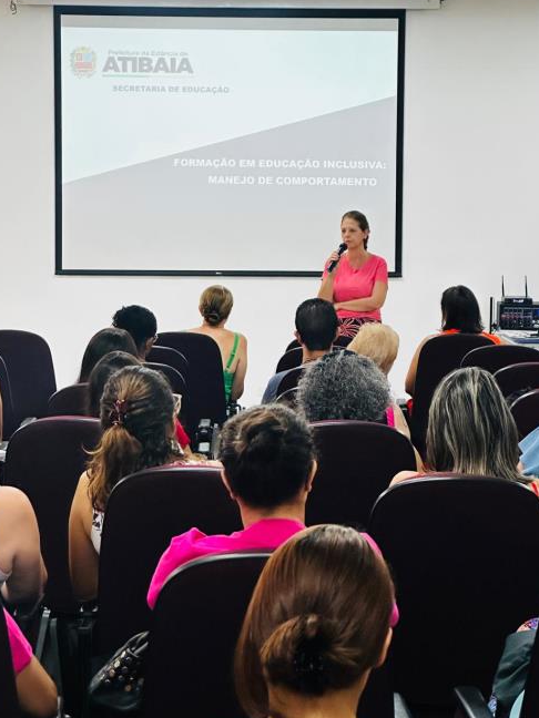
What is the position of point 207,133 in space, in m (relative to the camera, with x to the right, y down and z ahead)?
(-0.45, -1.66, 7.89)

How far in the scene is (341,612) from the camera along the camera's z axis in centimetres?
120

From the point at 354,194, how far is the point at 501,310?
1450 millimetres

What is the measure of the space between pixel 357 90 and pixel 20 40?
2.48 m

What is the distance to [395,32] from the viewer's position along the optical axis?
7778 mm

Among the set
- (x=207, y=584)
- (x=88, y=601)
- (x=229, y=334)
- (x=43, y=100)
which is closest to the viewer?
(x=207, y=584)

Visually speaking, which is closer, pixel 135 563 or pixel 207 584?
pixel 207 584

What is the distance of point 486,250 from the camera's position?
8034 millimetres

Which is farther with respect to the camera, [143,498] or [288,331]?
[288,331]

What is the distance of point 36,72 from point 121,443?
19.1ft

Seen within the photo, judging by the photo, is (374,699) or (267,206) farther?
(267,206)

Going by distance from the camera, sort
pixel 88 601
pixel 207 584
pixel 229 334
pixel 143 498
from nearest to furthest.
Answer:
pixel 207 584, pixel 143 498, pixel 88 601, pixel 229 334

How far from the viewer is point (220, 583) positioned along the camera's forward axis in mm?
1723

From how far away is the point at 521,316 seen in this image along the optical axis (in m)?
7.29

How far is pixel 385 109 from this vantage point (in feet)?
25.9

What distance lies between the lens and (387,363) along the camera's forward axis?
426 centimetres

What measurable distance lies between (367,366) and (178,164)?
16.3ft

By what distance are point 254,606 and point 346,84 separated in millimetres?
7002

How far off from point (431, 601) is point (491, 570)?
15 cm

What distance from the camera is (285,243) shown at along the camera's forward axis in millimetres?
7994

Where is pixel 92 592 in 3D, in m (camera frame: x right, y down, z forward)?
(-0.45, 0.60, 2.75)

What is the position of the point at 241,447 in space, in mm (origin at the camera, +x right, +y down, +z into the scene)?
(-53, 165, 2002)

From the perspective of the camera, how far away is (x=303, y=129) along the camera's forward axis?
7.91m
